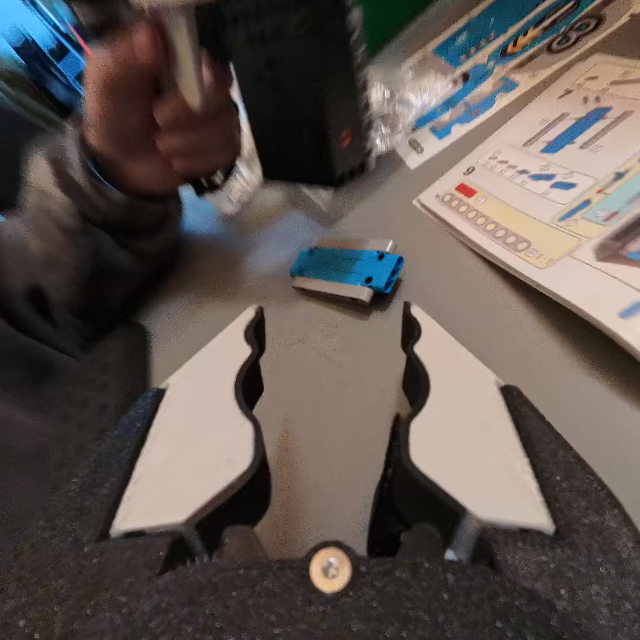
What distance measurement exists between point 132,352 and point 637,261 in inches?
13.28

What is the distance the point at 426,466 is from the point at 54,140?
347 millimetres

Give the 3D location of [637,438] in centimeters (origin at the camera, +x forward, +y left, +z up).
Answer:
(12.0, -11.4, -4.3)

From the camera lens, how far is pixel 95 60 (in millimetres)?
221

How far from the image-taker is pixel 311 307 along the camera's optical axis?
242 millimetres

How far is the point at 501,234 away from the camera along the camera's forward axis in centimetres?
18.3

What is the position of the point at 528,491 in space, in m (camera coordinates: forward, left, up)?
(0.062, -0.039, -0.032)

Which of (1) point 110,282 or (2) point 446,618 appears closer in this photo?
(2) point 446,618

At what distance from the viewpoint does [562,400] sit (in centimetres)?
13.8

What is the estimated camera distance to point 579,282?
0.14 meters

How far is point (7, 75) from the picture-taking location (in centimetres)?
361.9

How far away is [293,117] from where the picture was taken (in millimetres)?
170

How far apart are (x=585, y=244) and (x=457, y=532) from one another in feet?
0.47

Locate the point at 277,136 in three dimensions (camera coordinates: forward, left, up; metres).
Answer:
(0.183, 0.020, 0.090)

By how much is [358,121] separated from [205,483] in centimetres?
16.9

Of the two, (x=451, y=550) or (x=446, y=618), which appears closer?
(x=446, y=618)

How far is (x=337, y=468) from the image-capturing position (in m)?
0.17

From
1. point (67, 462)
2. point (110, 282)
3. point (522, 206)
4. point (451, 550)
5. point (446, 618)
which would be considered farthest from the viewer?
point (110, 282)

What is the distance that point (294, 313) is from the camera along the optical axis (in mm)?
247

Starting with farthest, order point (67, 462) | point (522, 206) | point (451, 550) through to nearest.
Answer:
point (67, 462) → point (522, 206) → point (451, 550)

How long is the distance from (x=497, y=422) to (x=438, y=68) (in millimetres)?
317

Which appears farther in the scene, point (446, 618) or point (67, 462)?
point (67, 462)

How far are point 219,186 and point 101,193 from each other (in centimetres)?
8.8
